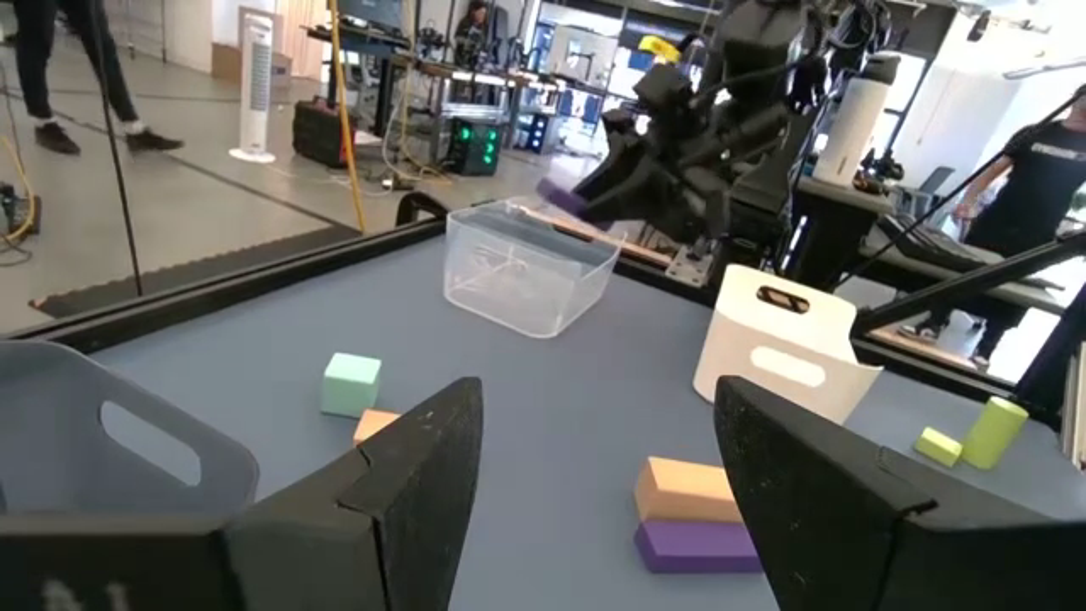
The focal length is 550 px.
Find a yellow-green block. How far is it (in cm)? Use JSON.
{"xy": [937, 447], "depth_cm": 48.0}
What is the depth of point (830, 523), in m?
0.069
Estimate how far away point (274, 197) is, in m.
3.151
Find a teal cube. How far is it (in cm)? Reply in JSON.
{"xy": [348, 391], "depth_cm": 34.3}
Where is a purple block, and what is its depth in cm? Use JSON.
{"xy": [681, 545], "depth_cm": 29.7}
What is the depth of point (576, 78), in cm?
403.7
